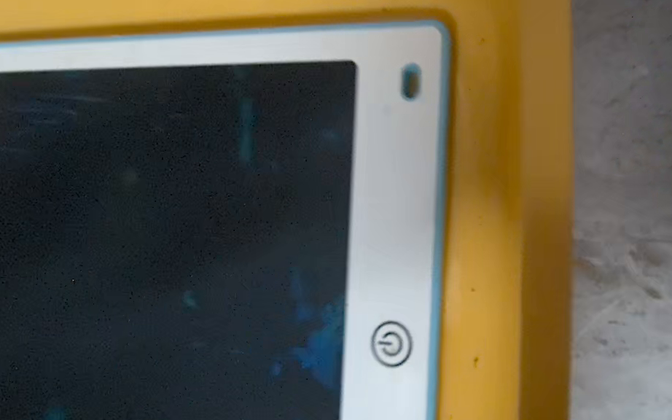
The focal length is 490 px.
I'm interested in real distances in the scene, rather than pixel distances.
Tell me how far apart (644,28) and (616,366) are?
9.2 cm

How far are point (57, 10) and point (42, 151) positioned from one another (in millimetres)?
45

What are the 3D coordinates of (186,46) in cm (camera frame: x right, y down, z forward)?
(-4.5, -4.9, 17.1)

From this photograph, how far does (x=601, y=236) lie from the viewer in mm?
129

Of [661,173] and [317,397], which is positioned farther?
[317,397]

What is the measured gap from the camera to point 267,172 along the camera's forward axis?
158mm

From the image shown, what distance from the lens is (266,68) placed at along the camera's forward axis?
15.8 centimetres

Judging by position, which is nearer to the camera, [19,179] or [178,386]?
[178,386]

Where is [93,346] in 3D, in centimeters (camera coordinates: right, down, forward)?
(-7.8, 4.3, 18.8)

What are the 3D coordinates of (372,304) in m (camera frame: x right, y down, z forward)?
(0.012, 0.025, 0.143)

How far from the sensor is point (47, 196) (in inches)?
7.74

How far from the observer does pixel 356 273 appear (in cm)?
14.6

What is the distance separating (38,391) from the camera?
198 mm

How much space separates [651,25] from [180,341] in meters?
0.171

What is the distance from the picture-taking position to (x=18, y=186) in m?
0.202

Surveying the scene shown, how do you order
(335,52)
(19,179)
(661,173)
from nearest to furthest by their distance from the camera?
1. (661,173)
2. (335,52)
3. (19,179)

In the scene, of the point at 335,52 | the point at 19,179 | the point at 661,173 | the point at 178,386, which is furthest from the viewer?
the point at 19,179

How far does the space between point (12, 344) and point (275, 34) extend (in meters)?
0.141

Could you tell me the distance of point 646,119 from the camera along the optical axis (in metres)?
0.125

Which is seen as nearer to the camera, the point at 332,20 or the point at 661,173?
the point at 661,173

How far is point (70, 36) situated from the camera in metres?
0.193

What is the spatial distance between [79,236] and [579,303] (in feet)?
0.545

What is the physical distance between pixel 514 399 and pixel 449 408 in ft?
0.224
